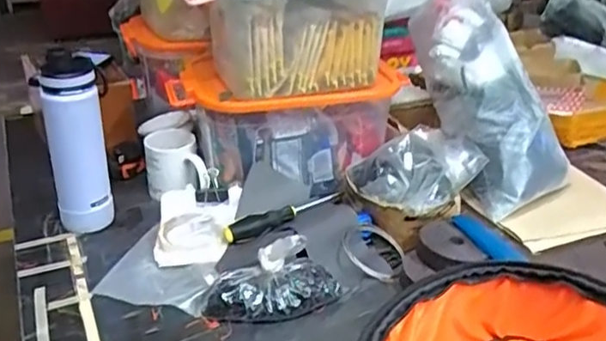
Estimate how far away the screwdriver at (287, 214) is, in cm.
88.0
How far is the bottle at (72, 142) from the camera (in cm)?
84.6
